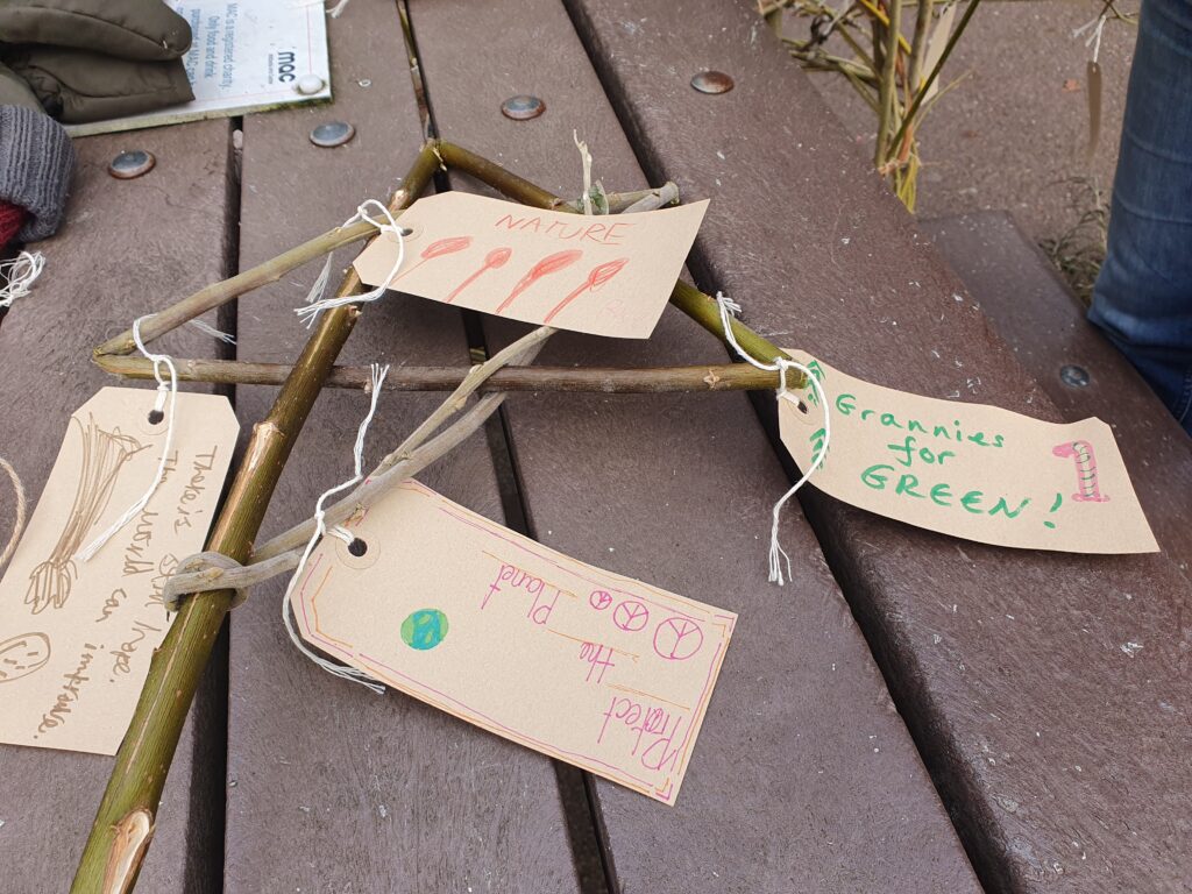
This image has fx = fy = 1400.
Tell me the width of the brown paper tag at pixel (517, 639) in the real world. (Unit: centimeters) 5.4 cm
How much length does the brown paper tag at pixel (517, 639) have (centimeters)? 12.1 cm
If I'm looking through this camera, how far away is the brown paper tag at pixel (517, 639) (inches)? 15.9 in
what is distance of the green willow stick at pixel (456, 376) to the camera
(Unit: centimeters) 45.1 cm
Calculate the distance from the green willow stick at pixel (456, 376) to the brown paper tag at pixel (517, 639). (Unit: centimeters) 9.5 cm
